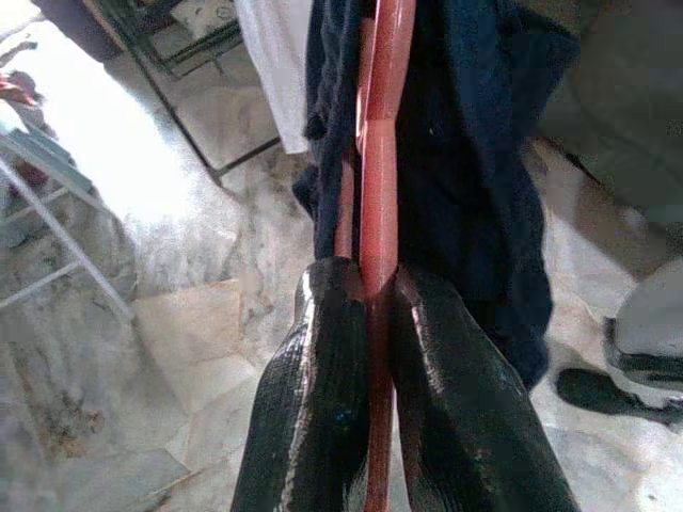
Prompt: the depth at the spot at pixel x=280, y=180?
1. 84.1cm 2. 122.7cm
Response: 2. 122.7cm

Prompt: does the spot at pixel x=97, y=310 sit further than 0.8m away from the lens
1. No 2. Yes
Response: 2. Yes

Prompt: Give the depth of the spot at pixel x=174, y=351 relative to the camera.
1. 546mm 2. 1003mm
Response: 2. 1003mm

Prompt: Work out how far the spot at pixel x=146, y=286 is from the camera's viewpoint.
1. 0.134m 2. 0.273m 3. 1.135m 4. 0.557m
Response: 3. 1.135m

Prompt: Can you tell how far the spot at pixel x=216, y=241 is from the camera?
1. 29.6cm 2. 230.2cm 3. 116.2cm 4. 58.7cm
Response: 3. 116.2cm

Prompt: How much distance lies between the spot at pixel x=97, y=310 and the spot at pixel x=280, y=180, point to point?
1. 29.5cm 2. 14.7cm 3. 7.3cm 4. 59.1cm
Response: 4. 59.1cm

